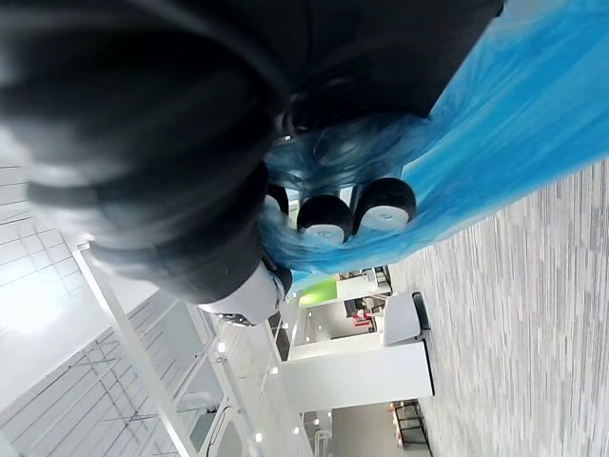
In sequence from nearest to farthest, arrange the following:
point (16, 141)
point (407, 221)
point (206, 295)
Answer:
point (16, 141) < point (206, 295) < point (407, 221)

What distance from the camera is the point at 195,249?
0.220 feet

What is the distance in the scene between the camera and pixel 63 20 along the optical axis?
0.110 feet

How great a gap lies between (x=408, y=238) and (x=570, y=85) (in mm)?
102

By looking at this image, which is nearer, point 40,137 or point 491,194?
point 40,137

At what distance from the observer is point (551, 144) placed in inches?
5.64

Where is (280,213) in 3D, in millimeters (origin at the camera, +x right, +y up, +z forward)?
(-6, 10, 106)

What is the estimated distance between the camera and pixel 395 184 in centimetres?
10.1

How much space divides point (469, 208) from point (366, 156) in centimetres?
10.3

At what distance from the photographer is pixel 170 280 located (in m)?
0.077

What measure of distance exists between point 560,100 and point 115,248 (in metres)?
0.194

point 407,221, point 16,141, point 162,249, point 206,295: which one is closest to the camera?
point 16,141

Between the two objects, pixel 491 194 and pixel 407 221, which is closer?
pixel 407 221

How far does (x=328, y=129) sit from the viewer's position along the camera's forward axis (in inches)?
3.14

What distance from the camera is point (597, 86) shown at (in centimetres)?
12.8

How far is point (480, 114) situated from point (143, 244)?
0.156 meters

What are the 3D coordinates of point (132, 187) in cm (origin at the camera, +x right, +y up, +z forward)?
(-3.0, 1.0, 5.3)

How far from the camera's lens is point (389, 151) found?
8.8 centimetres

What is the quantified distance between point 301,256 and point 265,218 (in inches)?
0.91

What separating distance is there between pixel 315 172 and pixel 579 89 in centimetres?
13.9

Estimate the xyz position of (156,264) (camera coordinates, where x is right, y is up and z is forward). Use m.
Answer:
(-0.034, -0.006, 0.070)

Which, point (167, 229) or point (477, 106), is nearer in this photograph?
point (167, 229)

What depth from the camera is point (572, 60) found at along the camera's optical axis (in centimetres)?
12.6
